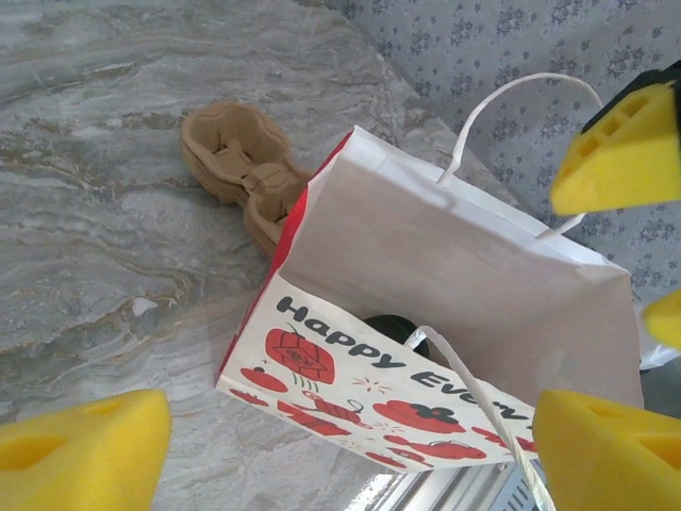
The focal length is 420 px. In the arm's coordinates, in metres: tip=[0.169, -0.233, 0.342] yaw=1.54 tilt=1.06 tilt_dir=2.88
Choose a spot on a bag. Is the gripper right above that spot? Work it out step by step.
Bag: at (381, 240)
Spot straight below the gripper: (205, 492)
Offset right in the picture ≈ 0.082 m
Offset up in the picture ≈ 0.161 m
Picture right, in the arm's axes = (cos(yaw), sin(yaw)) = (cos(1.54), sin(1.54)) = (0.031, 1.000)
Picture up, in the arm's axes = (-sin(yaw), cos(yaw)) = (-1.000, 0.031)
Move = offset right × picture right + offset up × picture up = 0.082 × (0.031, 1.000) + 0.161 × (-1.000, 0.031) = (-0.158, 0.087) m
Target = tip + move = (0.169, -0.233) + (-0.158, 0.087) = (0.011, -0.146) m
Distance to move = √((-0.158)² + 0.087²) = 0.180 m
Lined up (within 0.02 m)? 0.180 ≥ 0.02, so no
